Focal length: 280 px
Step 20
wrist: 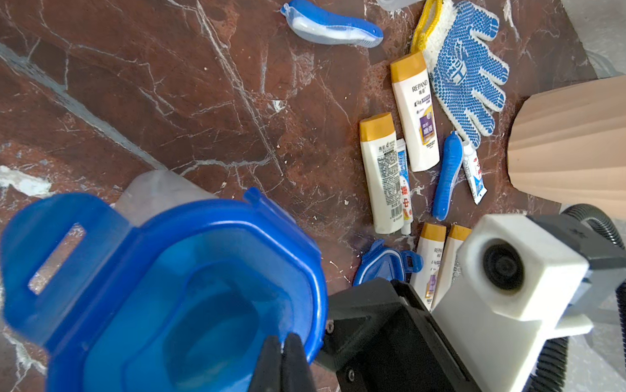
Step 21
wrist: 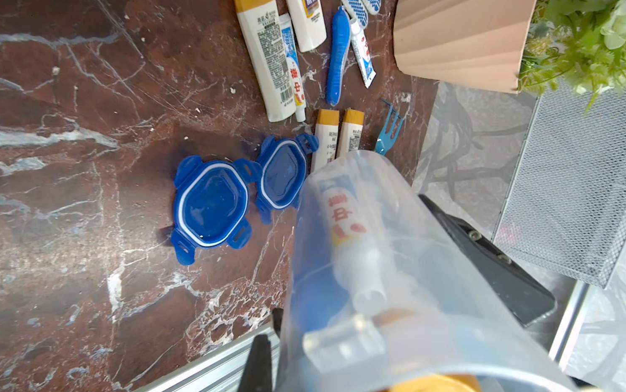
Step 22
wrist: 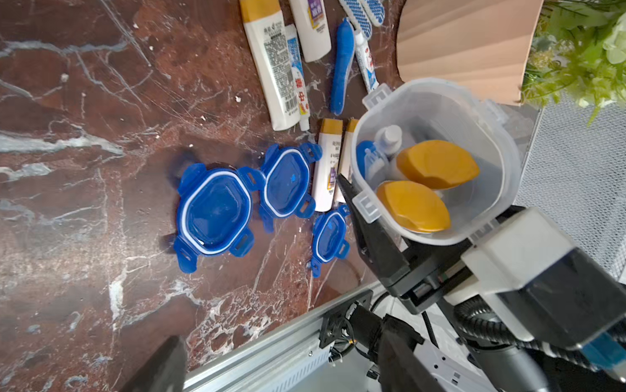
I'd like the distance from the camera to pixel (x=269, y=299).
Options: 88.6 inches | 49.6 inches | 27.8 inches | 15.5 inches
15.5 inches
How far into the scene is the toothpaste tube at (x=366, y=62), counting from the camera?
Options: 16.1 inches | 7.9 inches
16.1 inches
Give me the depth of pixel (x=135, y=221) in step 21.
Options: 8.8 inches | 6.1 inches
8.8 inches
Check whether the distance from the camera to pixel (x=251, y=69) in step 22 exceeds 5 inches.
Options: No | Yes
Yes
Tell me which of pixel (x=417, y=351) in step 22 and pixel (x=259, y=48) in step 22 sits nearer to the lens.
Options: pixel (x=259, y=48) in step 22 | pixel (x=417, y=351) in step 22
pixel (x=259, y=48) in step 22
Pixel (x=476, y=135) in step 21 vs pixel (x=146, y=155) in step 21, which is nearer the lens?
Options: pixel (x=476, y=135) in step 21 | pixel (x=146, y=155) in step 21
pixel (x=146, y=155) in step 21
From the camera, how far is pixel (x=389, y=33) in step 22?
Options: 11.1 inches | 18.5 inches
18.5 inches
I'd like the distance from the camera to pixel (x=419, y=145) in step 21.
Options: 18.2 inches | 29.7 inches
29.7 inches
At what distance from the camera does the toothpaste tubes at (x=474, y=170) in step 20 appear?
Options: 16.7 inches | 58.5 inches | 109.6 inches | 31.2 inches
16.7 inches
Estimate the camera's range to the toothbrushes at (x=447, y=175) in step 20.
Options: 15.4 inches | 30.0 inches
15.4 inches
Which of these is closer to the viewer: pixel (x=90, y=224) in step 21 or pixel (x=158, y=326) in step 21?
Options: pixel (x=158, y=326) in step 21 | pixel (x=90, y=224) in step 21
pixel (x=90, y=224) in step 21
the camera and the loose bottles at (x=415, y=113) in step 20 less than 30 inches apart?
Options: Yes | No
Yes
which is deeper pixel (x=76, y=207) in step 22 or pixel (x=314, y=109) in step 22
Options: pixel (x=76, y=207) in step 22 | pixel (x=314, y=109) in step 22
pixel (x=314, y=109) in step 22
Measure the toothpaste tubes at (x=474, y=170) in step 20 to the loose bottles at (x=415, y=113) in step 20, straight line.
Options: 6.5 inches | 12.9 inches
6.5 inches
